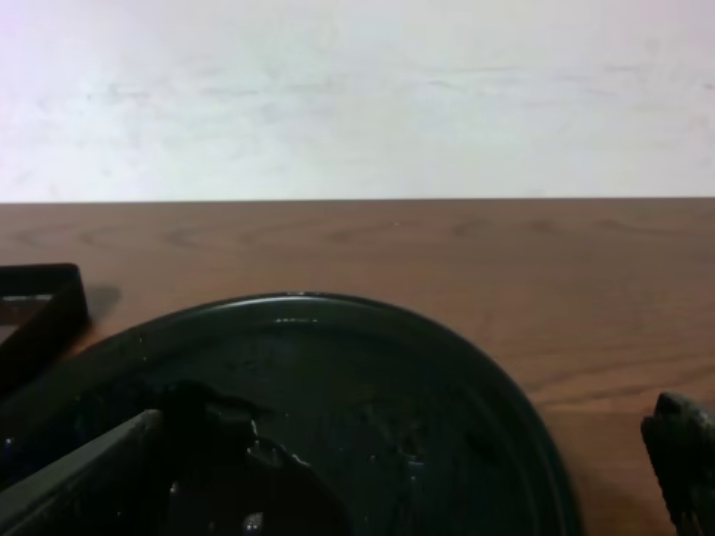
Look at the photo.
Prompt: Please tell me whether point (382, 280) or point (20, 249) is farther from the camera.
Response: point (20, 249)

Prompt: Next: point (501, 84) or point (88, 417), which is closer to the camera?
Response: point (88, 417)

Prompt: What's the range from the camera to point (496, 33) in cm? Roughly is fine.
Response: 50 centimeters

